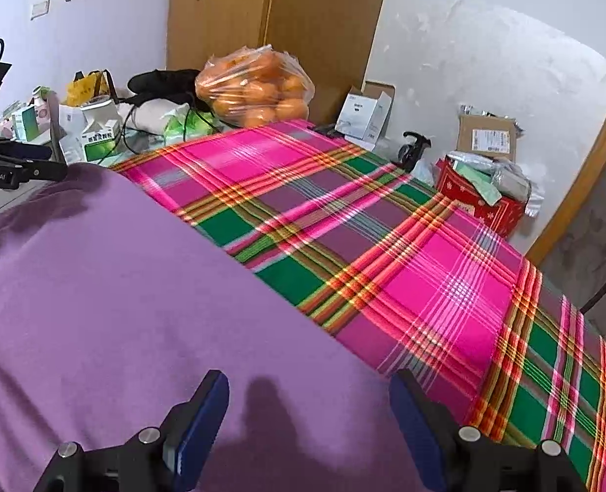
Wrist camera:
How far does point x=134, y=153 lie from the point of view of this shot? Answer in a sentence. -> Point x=134, y=153 sits about 0.599 meters away.
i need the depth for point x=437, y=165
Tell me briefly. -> Close to 1.076 meters.
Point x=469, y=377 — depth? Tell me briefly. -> Roughly 0.163 meters from the viewpoint.
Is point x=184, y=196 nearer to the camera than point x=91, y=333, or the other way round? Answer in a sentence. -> It looks like point x=91, y=333 is nearer.
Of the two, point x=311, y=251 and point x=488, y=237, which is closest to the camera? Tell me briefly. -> Should be point x=311, y=251.
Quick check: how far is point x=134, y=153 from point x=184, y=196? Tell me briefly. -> Approximately 0.470 meters.
